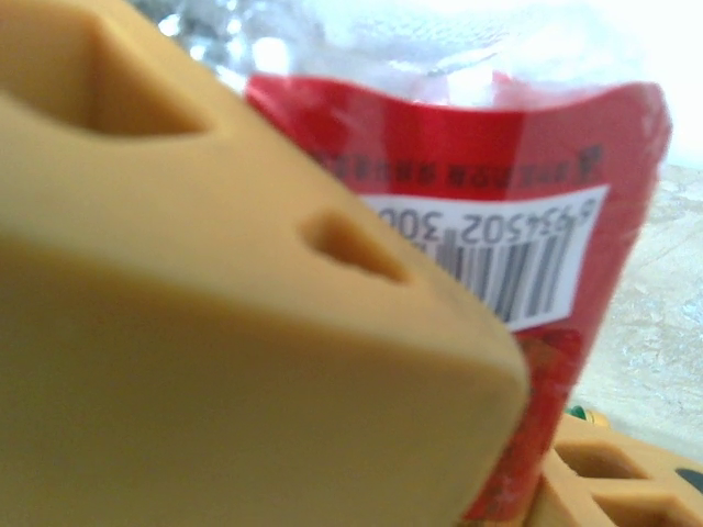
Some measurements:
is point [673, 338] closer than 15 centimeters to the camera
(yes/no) no
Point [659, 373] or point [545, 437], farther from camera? point [659, 373]
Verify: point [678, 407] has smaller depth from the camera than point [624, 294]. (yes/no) yes
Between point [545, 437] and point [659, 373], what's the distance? 37 centimeters
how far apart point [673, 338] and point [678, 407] 7 centimeters
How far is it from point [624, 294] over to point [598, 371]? 9 centimeters
